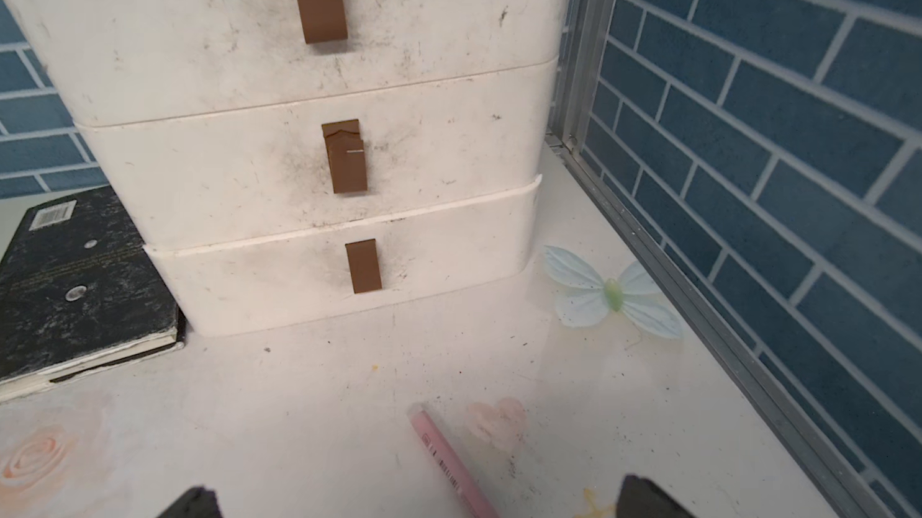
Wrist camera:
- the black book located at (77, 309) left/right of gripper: left
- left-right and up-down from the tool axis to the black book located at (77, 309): 25.3cm to the left, 8.5cm down
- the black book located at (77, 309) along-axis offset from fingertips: 20.2cm
